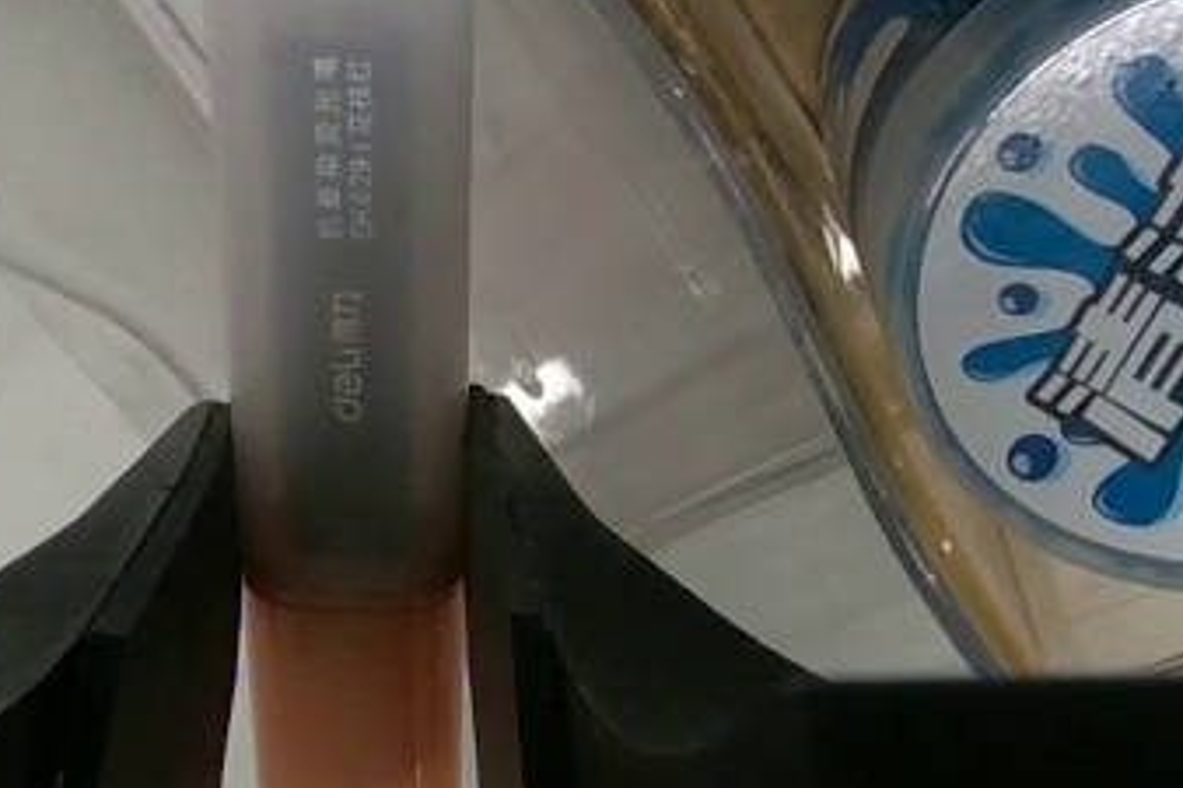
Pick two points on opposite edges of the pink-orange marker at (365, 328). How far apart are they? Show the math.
Actual size ≈ 2.2 cm
Opposite edges: (231, 334), (468, 324)
Apparent size = √((468 − 231)² + (334 − 324)²) = 237 px
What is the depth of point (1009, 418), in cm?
13.1
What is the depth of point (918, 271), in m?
0.127
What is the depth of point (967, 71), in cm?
12.5
